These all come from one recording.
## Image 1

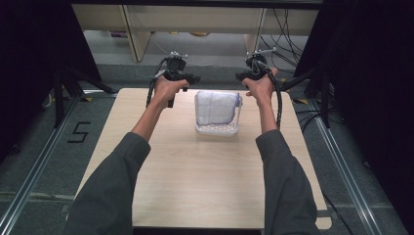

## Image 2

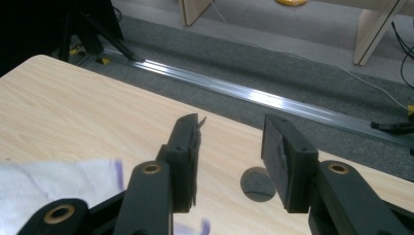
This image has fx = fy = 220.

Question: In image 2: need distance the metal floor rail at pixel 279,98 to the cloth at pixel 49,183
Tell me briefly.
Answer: Estimated: 106.2cm.

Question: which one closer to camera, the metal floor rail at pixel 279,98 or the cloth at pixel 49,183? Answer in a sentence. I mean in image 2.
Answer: That's the cloth.

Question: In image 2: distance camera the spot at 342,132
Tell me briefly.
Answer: 103.9cm, roughly.

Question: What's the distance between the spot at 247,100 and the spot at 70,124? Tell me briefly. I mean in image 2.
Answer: Just about 92.1cm.

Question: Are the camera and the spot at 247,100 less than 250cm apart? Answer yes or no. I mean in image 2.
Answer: Yes.

